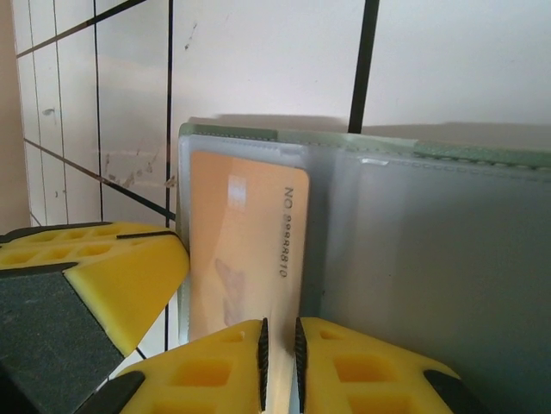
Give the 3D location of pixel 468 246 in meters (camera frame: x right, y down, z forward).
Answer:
(0.037, 0.007, 0.065)

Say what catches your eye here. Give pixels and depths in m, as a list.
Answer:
- orange card (245, 242): 0.105 m

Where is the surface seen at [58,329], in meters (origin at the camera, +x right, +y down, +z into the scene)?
(-0.067, 0.037, 0.103)

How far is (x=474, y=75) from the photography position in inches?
2.56

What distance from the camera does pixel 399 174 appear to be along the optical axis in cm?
7.3

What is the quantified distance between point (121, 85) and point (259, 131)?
0.124 metres

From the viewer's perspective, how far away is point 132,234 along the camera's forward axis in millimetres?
128

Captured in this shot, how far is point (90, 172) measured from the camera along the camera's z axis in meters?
0.247

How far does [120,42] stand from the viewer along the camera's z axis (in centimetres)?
18.4

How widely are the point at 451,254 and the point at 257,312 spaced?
0.059 m

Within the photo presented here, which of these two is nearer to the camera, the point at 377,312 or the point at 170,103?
the point at 377,312

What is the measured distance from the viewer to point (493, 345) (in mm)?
64

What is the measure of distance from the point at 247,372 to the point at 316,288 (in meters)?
0.033

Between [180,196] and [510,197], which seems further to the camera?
[180,196]

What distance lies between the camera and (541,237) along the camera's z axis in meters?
0.056

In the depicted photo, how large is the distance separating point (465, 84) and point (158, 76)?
0.134m

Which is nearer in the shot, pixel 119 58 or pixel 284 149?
pixel 284 149

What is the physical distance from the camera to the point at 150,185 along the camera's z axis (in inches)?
6.91
